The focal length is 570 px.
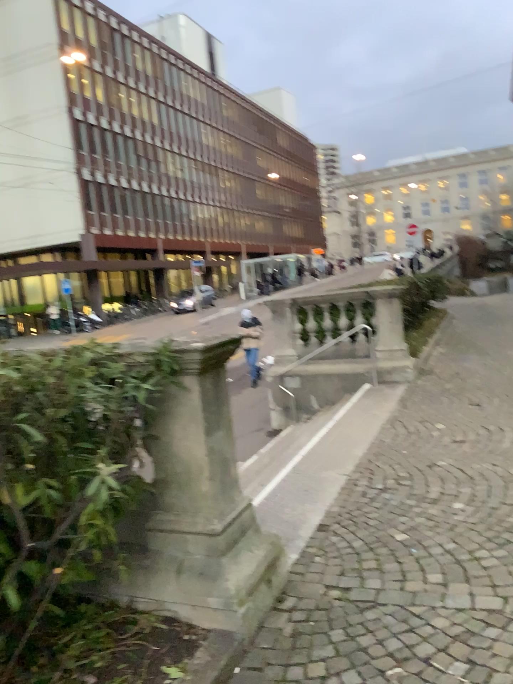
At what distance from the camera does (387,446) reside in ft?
16.3

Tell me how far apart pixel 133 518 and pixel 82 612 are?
0.50 metres

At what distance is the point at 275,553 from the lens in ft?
10.6

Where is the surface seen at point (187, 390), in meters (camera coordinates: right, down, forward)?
(-0.35, 0.28, 2.86)

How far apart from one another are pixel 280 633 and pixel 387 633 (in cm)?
50

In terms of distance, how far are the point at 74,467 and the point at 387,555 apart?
78.9 inches

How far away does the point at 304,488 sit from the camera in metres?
4.48

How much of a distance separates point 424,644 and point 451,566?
30.3 inches

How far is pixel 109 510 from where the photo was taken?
8.59 feet

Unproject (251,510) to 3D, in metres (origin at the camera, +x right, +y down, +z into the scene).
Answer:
(-0.02, 1.04, 3.36)

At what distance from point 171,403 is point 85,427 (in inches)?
17.0

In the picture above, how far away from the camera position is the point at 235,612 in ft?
9.16

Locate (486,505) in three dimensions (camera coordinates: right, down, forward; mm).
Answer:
(1608, 1187, 3938)

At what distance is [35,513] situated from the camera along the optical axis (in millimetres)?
2559

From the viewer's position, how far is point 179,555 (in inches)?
111

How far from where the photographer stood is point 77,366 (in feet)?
8.55

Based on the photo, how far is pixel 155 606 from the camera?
2.79 meters
